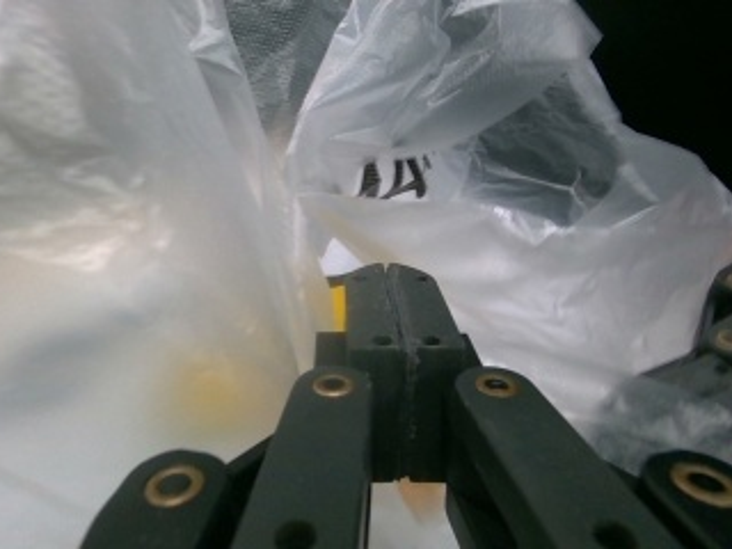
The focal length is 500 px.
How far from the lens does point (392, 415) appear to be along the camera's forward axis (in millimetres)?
82

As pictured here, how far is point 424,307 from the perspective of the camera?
3.78 inches

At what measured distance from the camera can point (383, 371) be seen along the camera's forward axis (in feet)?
0.264

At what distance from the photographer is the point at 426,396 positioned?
0.082 meters

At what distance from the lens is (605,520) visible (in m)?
0.049

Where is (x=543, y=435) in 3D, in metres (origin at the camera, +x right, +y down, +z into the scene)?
(0.022, 0.020, 0.064)

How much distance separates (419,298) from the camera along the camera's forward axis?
0.101 m

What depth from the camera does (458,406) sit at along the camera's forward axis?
0.072 metres

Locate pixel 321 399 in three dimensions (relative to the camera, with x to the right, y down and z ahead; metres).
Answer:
(-0.006, 0.017, 0.069)

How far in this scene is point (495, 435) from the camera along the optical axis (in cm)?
6.4

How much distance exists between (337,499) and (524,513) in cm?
2.0

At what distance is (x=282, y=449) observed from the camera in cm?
6.0

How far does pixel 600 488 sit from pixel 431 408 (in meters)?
0.032

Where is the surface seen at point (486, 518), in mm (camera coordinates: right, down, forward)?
(16, 33, 68)
